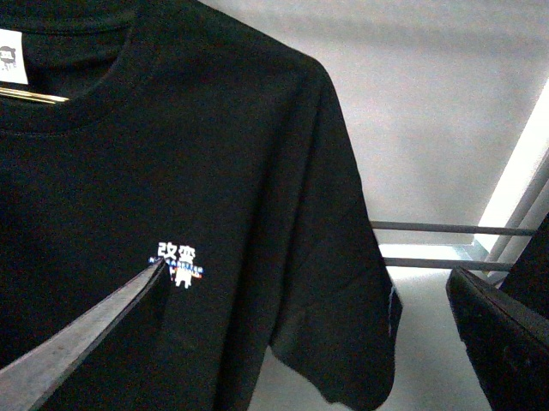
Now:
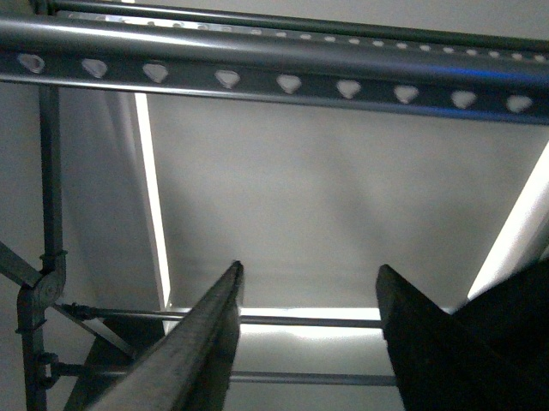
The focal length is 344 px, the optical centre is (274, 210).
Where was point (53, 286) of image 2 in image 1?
hidden
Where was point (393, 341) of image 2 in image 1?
on the gripper
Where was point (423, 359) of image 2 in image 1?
on the gripper
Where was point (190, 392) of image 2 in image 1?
on the gripper
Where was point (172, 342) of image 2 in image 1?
on the gripper
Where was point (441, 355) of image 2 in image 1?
on the gripper
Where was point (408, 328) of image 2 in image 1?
on the gripper
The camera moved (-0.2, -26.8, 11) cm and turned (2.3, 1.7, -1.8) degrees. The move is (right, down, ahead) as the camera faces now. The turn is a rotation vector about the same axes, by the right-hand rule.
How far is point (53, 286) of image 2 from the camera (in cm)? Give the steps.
In image 1: hidden, so can't triangulate
Depth ≈ 84.1 cm
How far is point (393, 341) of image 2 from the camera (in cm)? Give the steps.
In image 1: it moves with the camera, so can't triangulate
Depth ≈ 8.8 cm
